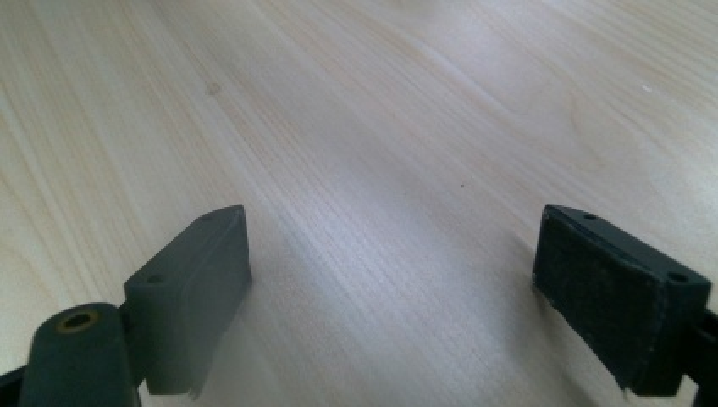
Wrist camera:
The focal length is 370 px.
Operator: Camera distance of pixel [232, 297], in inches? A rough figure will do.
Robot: The estimated depth of pixel [232, 297] from the camera is 3 inches.
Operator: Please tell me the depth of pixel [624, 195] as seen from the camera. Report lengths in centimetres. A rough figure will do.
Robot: Pixel [624, 195] lies at roughly 11 centimetres from the camera.
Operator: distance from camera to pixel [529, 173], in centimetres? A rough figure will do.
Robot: Relative to the camera, pixel [529, 173] sits at a depth of 12 centimetres.
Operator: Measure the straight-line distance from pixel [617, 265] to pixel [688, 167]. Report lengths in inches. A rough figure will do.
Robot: The real-world distance between pixel [617, 265] and pixel [688, 167] is approximately 3 inches.
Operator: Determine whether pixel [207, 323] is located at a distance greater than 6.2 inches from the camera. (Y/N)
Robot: N
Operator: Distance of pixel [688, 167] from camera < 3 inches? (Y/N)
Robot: N
